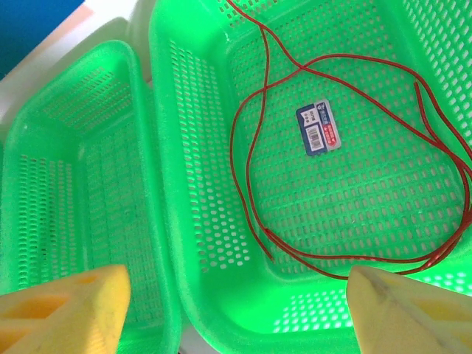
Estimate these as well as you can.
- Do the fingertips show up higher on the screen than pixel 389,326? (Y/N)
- Y
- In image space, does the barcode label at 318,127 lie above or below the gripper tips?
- above
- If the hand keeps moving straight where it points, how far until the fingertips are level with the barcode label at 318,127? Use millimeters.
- approx. 218mm
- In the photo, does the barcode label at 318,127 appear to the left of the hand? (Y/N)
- N
